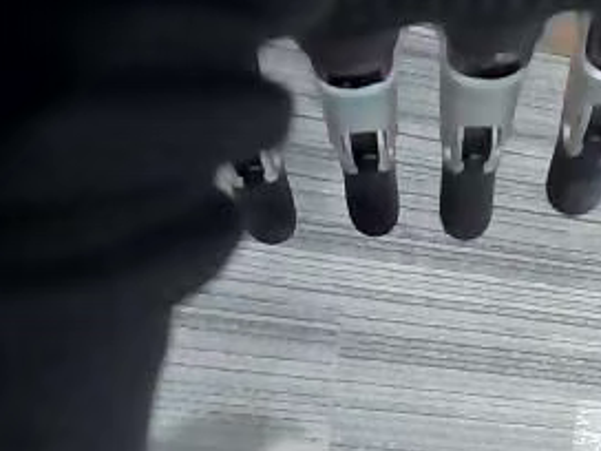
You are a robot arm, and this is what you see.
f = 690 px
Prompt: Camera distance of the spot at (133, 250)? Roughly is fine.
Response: 9 centimetres.

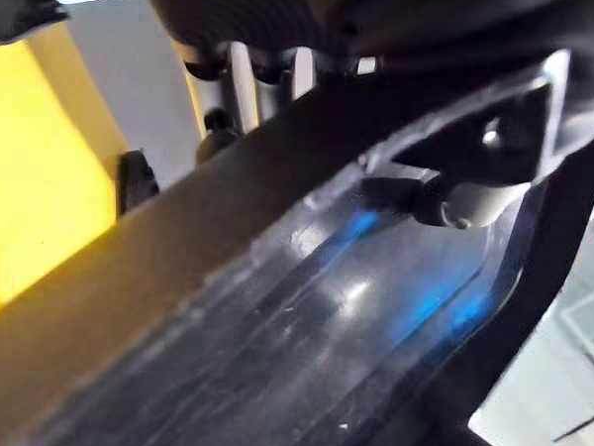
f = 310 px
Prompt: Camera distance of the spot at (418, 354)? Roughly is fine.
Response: 17 centimetres.

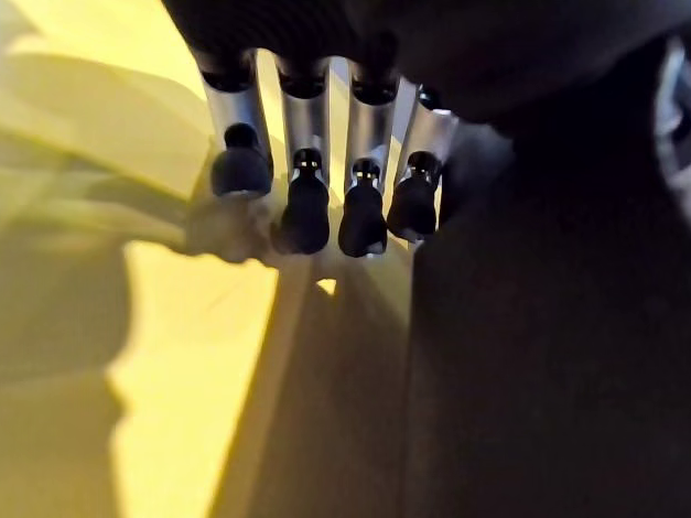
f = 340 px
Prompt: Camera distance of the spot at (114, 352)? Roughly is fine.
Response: 7 centimetres.

